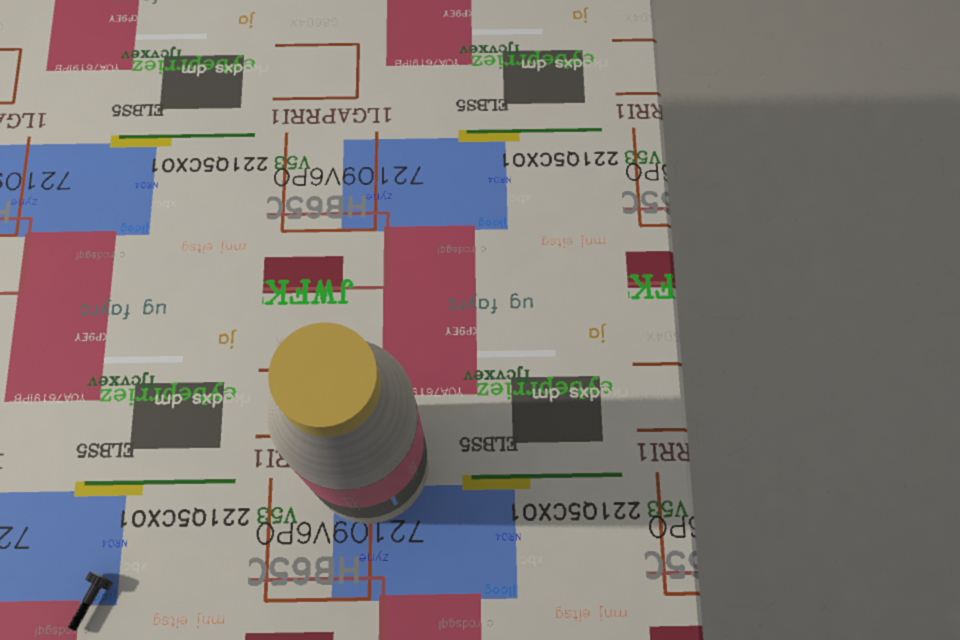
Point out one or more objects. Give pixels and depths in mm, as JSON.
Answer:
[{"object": "bolt", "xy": [89, 597], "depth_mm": 400}]

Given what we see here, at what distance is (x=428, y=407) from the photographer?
1.410ft

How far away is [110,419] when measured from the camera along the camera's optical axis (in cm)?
42.8

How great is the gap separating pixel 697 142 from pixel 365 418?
934 mm

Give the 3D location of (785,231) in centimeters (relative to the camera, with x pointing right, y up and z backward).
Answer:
(32.3, 9.4, -113.8)

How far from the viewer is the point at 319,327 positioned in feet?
0.988

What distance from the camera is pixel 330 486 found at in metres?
0.336

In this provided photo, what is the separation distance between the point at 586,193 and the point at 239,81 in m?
0.162

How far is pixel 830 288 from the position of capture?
1118 millimetres

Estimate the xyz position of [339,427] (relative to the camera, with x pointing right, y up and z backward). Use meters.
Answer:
(-0.039, -0.030, -0.296)

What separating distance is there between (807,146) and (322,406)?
98.5cm

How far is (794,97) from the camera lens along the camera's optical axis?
3.899 feet

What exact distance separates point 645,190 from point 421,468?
15.9cm

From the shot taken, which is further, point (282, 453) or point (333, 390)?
point (282, 453)

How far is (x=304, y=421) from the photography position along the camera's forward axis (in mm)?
293

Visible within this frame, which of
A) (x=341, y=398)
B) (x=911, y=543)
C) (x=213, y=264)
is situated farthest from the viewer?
(x=911, y=543)

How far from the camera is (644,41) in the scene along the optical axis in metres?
0.483

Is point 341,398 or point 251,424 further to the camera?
point 251,424
